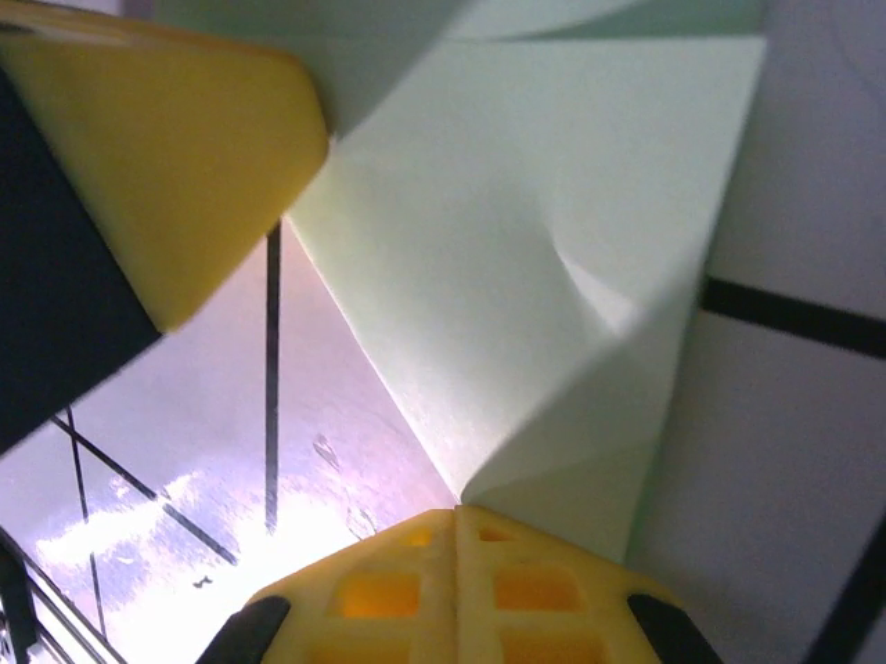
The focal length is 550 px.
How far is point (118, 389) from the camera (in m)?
0.16
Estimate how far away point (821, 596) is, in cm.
6.5
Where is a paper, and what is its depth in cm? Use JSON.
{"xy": [505, 228], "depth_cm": 7.5}
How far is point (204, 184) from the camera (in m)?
0.07
